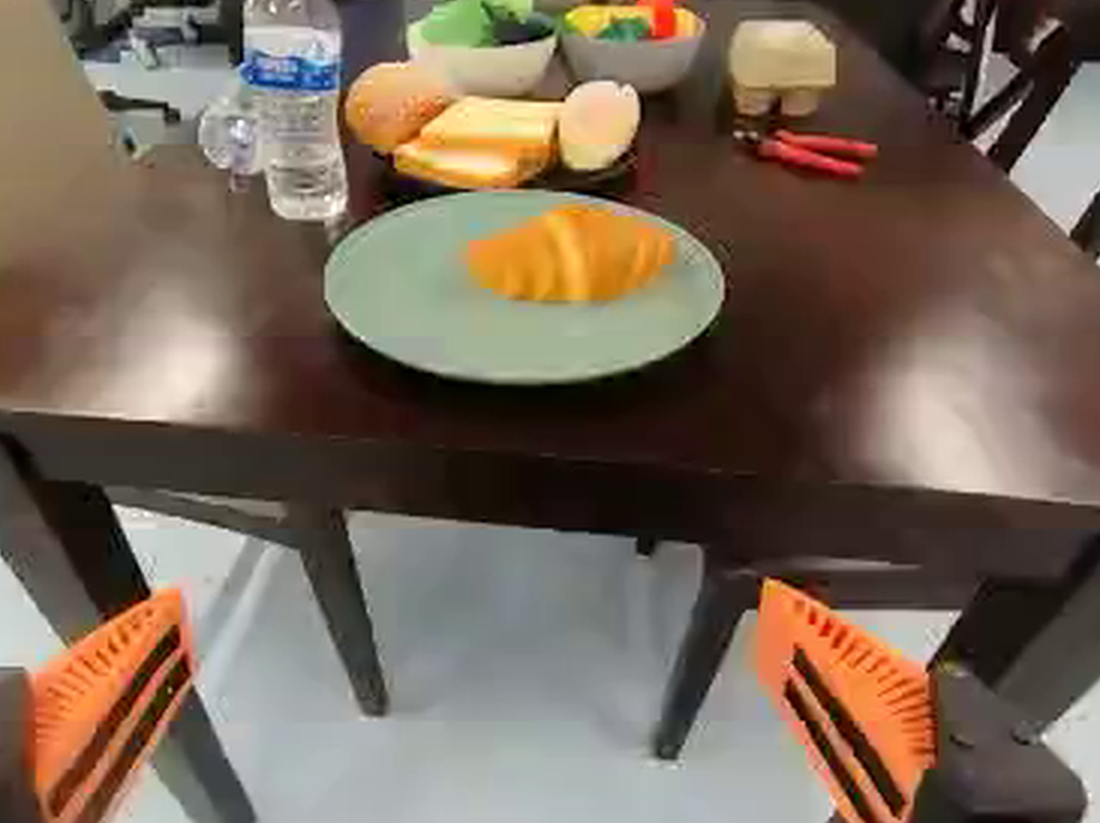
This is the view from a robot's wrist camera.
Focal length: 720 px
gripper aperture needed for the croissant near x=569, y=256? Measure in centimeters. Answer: 5.9
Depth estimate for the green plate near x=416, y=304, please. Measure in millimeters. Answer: 449
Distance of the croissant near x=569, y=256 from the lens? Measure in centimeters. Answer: 44.2
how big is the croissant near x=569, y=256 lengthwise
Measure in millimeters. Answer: 135
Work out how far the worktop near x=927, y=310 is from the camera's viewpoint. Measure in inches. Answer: 17.8
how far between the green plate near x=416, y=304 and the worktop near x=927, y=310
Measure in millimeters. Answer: 322
